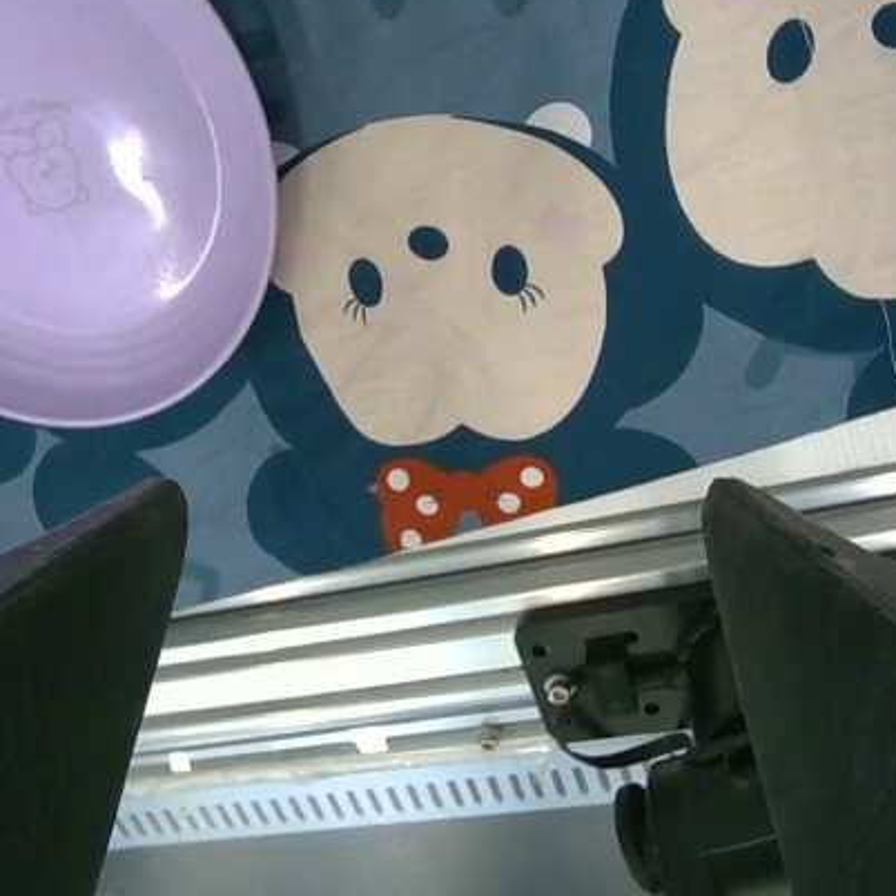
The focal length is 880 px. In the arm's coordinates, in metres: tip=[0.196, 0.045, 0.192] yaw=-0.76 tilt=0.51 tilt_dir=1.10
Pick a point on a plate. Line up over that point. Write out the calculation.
Plate: pixel (7, 128)
Spot straight below the gripper: (527, 241)
Error right in the picture ~ -0.194 m
Error up in the picture ~ 0.035 m
Picture right, in the arm's axes = (cos(yaw), sin(yaw)) = (cos(-0.76), sin(-0.76)) = (0.725, -0.689)
Picture up, in the arm's axes = (-sin(yaw), cos(yaw)) = (0.689, 0.725)
Move = error right * picture right + error up * picture up = -0.194 * (0.725, -0.689) + 0.035 * (0.689, 0.725) = (-0.117, 0.159) m
Goal = tip + move = (0.196, 0.045) + (-0.117, 0.159) = (0.079, 0.204) m
Length of the move = sqrt((-0.117)**2 + 0.159**2) = 0.197 m
Lined up before the move (within 0.02 m)? 0.197 >= 0.02, so no
